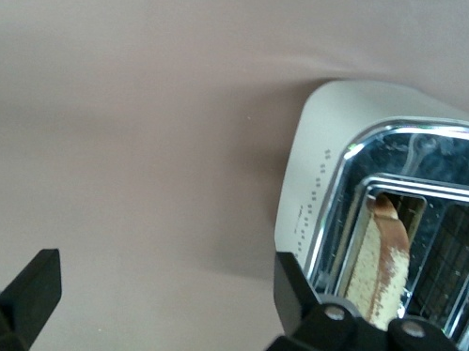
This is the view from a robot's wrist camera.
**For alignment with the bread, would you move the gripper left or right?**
right

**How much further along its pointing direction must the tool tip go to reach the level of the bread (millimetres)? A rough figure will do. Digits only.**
77

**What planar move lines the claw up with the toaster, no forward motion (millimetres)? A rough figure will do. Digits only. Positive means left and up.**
[-140, 39]

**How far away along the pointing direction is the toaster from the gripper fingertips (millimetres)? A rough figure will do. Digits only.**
102

